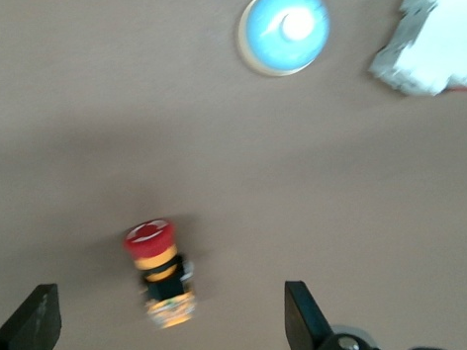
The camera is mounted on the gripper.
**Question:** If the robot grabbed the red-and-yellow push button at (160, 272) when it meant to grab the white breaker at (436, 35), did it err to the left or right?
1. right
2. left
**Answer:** 2

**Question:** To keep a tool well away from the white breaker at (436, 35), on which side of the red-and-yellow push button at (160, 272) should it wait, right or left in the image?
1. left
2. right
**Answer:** 1

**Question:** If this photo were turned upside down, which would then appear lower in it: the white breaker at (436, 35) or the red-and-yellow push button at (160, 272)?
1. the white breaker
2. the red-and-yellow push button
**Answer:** 1

